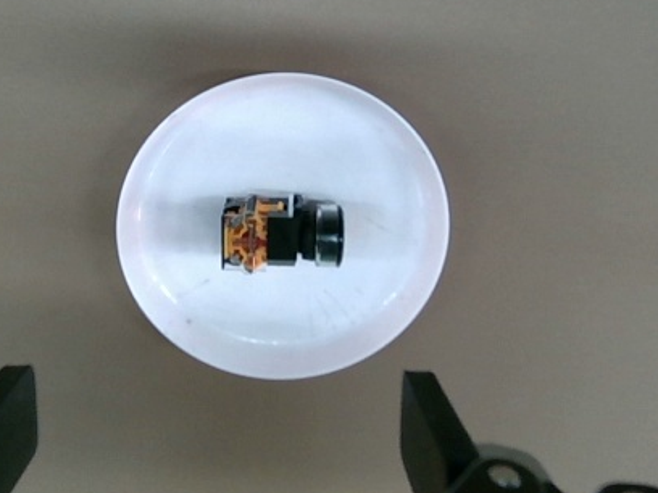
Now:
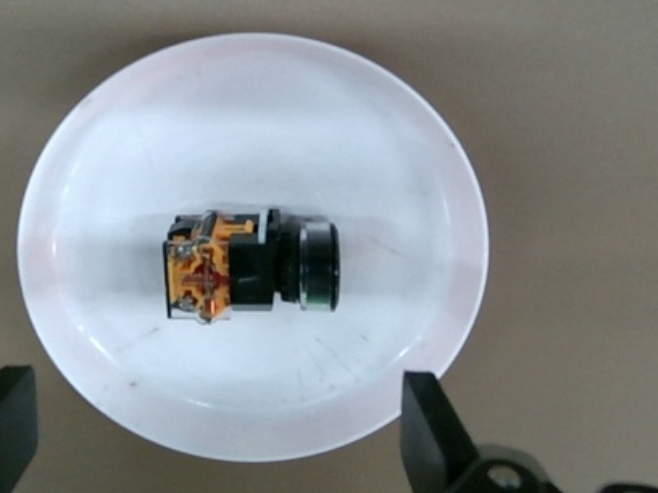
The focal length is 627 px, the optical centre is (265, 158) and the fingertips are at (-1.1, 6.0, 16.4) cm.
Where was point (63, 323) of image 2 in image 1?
[143, 274]
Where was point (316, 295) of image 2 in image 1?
[327, 256]
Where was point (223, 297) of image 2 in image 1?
[261, 255]
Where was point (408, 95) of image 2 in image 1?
[396, 118]
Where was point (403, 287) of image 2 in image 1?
[388, 254]
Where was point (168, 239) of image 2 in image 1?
[224, 213]
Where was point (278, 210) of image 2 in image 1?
[300, 195]
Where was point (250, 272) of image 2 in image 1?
[281, 237]
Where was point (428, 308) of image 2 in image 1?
[404, 271]
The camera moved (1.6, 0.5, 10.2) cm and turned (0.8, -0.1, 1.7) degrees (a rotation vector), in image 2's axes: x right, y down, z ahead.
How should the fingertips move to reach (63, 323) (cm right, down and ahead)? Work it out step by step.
Same point in image 1: (143, 274)
Lens distortion: small
Without the rotation = (143, 274) rotated by (-0.8, 0.1, -1.7) degrees = (147, 287)
Parallax in x = 147 - 63 = 84 px
Pixels from centre = 147 - 265 = -118 px
Depth = (focal length · move right - pixels from centre · move ahead) / parallax = (627 · 1.6 - (-118) · 10.2) / 84 = (1003.2 - (-1203.6)) / 84 = 2206.8 / 84 = 26.3 cm
Right of the camera = (x - centre x) · depth / focal length = (63 - 265) · 26.3 / 627 = -8.5 cm
Down from the camera = (y - centre y) · depth / focal length = (323 - 158) · 26.3 / 627 = 6.9 cm
From the fingertips = (right, down, depth) - fingertips = (-8.5, 6.9, 26.3) - (-1.1, 6.0, 16.4) = (-7.4, 0.9, 9.9) cm
Between the fingers? no
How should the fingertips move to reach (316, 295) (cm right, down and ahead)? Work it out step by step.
Same point in image 1: (327, 256)
Lens distortion: small
Without the rotation = (327, 256) rotated by (-0.8, 0.1, -1.7) degrees = (331, 263)
Parallax in y = 263 - 295 = -32 px
Pixels from centre = 263 - 158 = 105 px
Depth = (focal length · move down - pixels from centre · move ahead) / parallax = (627 · 0.5 - 105 · 10.2) / (-32) = (313.5 - 1071) / (-32) = -757.5 / (-32) = 23.7 cm
Right of the camera = (x - centre x) · depth / focal length = (316 - 265) · 23.7 / 627 = 1.9 cm
Down from the camera = (y - centre y) · depth / focal length = (295 - 158) · 23.7 / 627 = 5.2 cm
From the fingertips = (right, down, depth) - fingertips = (1.9, 5.2, 23.7) - (-1.1, 6.0, 16.4) = (3.0, -0.8, 7.3) cm
Between the fingers? no
